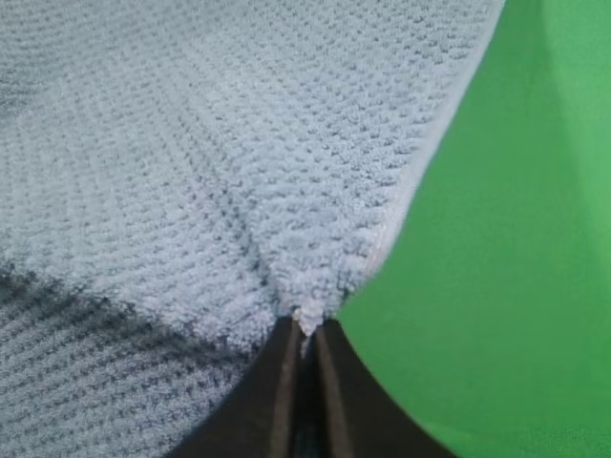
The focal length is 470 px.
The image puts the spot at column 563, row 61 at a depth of 25.1 cm.
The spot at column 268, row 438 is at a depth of 6.9 cm.
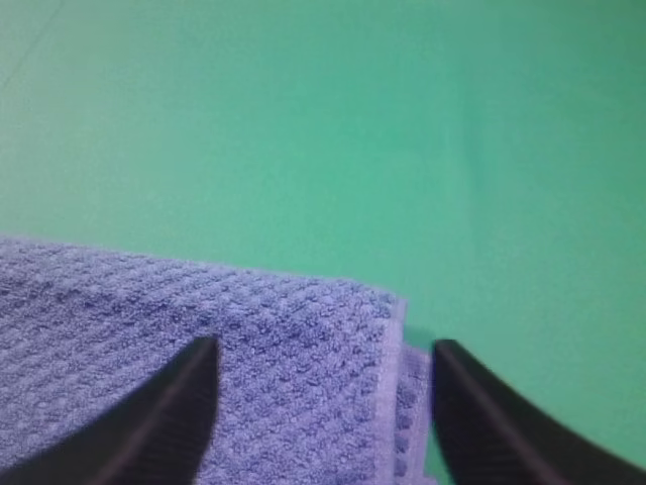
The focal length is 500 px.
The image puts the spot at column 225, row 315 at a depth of 20.6 cm.
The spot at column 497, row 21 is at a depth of 32.2 cm.
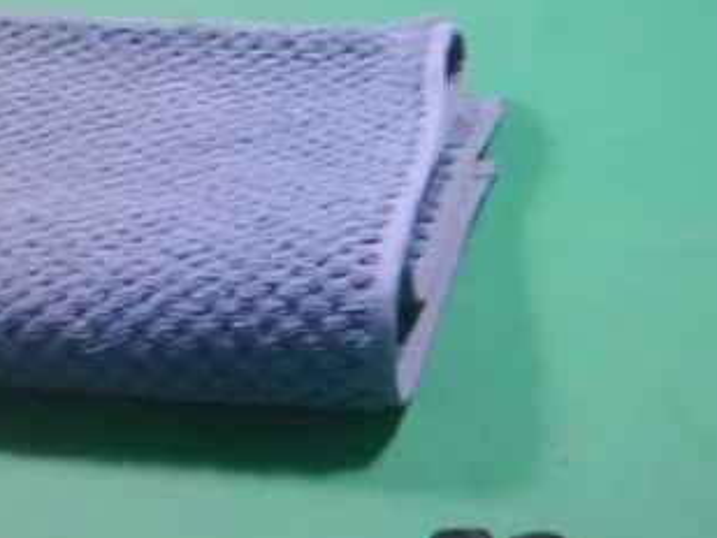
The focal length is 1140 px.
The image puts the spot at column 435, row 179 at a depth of 38.7 cm.
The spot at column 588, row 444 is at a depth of 30.2 cm.
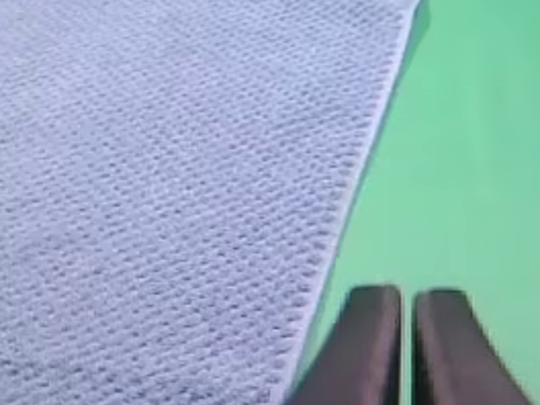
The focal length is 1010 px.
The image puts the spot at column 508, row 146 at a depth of 54.3 cm.
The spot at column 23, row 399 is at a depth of 47.4 cm.
